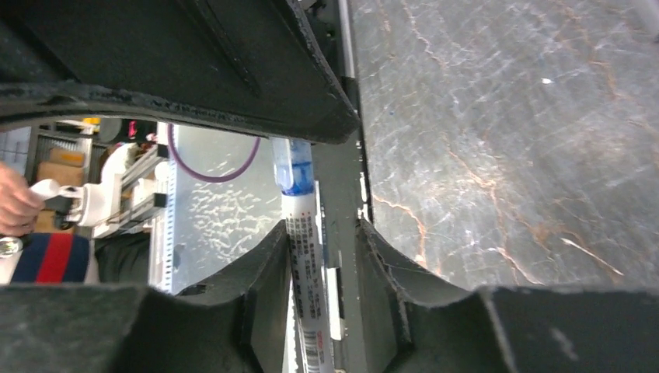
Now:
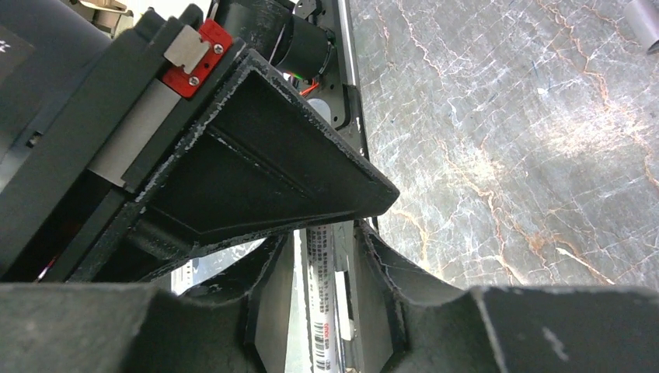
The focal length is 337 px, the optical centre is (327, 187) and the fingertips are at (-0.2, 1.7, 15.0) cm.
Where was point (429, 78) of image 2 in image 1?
[431, 69]
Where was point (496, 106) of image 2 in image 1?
[500, 96]
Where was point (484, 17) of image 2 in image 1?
[488, 10]
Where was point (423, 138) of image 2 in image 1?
[423, 130]
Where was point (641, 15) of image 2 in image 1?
[651, 6]
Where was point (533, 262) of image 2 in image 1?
[537, 253]
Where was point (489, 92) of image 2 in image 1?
[493, 83]
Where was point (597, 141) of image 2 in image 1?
[604, 129]
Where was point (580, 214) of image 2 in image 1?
[586, 204]
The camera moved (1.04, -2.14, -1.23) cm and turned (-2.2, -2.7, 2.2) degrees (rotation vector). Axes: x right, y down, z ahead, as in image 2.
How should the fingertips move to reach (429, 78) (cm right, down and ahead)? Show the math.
Same point in image 1: (431, 69)
Lens distortion: small
Corrected for the turn = (431, 69) rotated by (2.2, 2.7, -2.2) degrees = (445, 48)
Disparity in y = 48 − 78 = -30 px
Pixels from centre = 48 − 187 = -139 px
Depth = (focal length × move down − pixels from centre × move ahead) ÷ disparity = (337 × (-2.14) − (-139) × (-1.23)) ÷ (-30) = (-721.18 − 170.97) ÷ (-30) = -892.15 ÷ (-30) = 29.7 cm
Right of the camera = (x − centre x) × depth ÷ focal length = (429 − 327) × 29.7 ÷ 337 = 9.0 cm
Down from the camera = (y − centre y) × depth ÷ focal length = (78 − 187) × 29.7 ÷ 337 = -9.6 cm
From the fingertips = (right, down, depth) − fingertips = (9.0, -9.6, 29.7) − (-0.2, 1.7, 15.0) = (9.2, -11.3, 14.7) cm
Would the fingertips close on that exact spot? no
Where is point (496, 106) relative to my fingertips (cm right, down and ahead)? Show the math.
Same point in image 1: (500, 96)
Lens distortion: small
Corrected for the turn = (500, 96) rotated by (2.2, 2.7, -2.2) degrees = (519, 72)
Disparity in y = 72 − 106 = -34 px
Pixels from centre = 72 − 187 = -115 px
Depth = (focal length × move down − pixels from centre × move ahead) ÷ disparity = (337 × (-2.14) − (-115) × (-1.23)) ÷ (-34) = (-721.18 − 141.45) ÷ (-34) = -862.63 ÷ (-34) = 25.4 cm
Right of the camera ≈ 12.9 cm
Down from the camera ≈ -6.2 cm
From the fingertips = (right, down, depth) − fingertips = (12.9, -6.2, 25.4) − (-0.2, 1.7, 15.0) = (13.1, -7.9, 10.4) cm
Would the fingertips close on that exact spot? no
